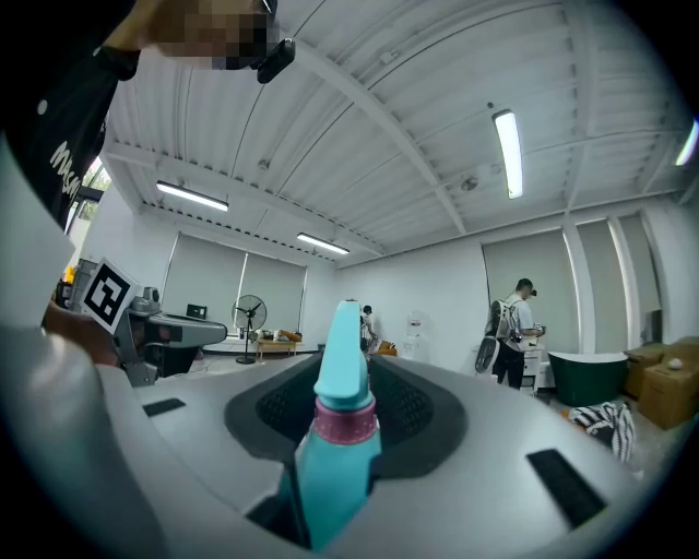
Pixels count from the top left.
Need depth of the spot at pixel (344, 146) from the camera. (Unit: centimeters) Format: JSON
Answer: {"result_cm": 147.6}
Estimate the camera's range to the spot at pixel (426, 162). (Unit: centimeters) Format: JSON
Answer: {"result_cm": 143.0}
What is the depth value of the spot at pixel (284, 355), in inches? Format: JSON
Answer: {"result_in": 144.8}
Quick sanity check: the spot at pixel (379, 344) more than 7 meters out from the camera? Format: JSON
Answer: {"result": false}
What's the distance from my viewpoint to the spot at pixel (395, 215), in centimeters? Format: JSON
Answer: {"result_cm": 266.0}
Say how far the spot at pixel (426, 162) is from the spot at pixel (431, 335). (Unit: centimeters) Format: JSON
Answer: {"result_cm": 280.0}
